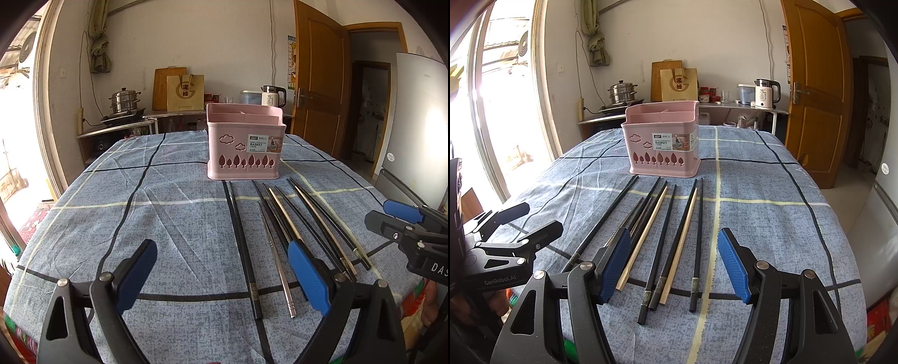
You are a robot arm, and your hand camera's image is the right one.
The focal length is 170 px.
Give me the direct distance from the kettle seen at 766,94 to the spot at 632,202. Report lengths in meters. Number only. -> 1.243
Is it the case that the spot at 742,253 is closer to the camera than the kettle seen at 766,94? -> yes
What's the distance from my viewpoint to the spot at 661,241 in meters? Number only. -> 0.208
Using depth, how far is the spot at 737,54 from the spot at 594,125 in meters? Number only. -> 1.541
